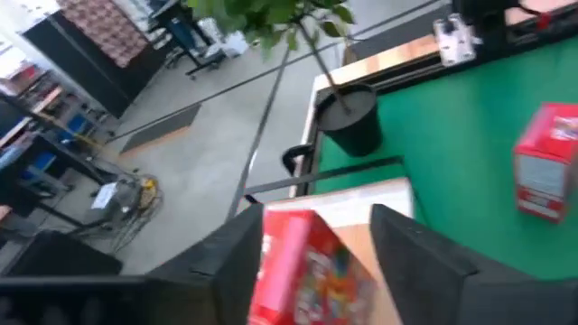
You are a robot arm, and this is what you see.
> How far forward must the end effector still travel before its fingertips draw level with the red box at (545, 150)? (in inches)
6.7in more.
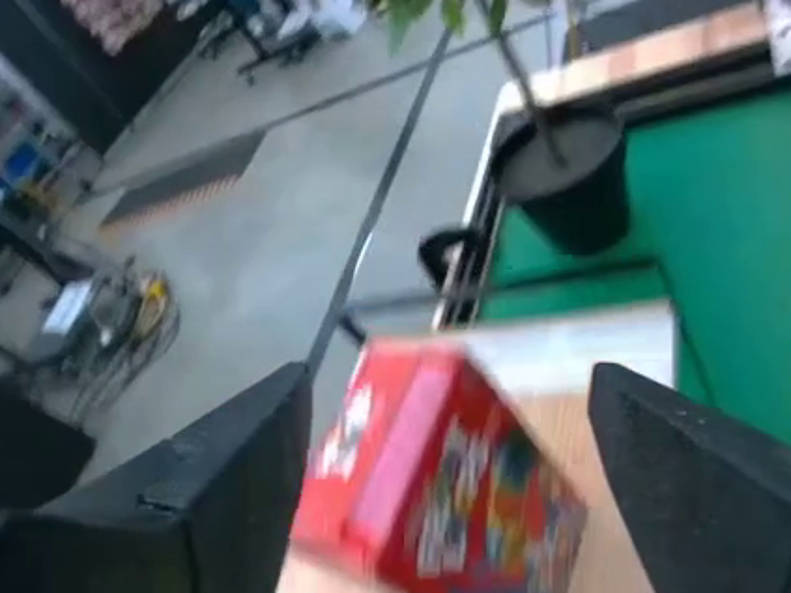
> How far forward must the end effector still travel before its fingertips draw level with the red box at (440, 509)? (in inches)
2.0in more.
